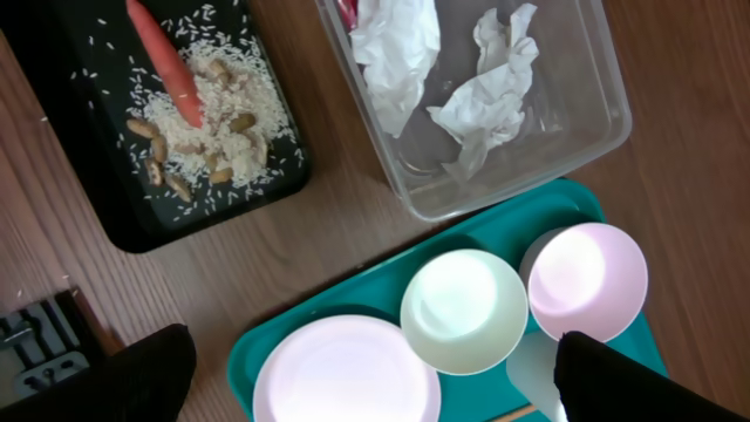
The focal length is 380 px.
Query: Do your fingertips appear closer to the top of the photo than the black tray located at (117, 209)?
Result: No.
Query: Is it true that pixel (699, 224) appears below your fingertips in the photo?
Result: No.
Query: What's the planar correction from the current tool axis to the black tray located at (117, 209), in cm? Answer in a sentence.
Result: Aligning the claw with the black tray located at (117, 209) in the gripper's own frame takes 23.5 centimeters left and 7.7 centimeters down.
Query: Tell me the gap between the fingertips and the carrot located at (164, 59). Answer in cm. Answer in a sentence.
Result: The gap from the gripper tips to the carrot located at (164, 59) is around 33.0 centimeters.
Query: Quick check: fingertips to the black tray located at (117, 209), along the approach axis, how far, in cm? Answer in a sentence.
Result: The gripper's remaining advance to be level with the black tray located at (117, 209) is 23.8 centimeters.
